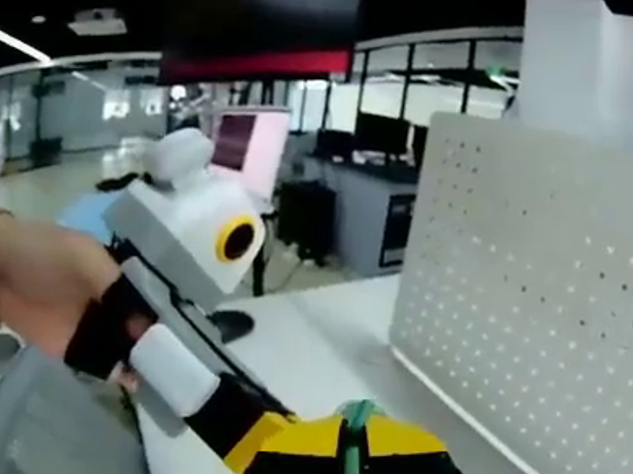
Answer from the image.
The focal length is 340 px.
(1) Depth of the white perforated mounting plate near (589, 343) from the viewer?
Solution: 0.24 m.
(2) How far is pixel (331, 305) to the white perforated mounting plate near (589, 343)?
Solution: 0.47 m.
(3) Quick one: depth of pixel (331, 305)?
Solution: 0.65 m.
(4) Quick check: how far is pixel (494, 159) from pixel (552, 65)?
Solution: 2.60 m.
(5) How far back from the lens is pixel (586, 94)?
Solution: 1.77 m.
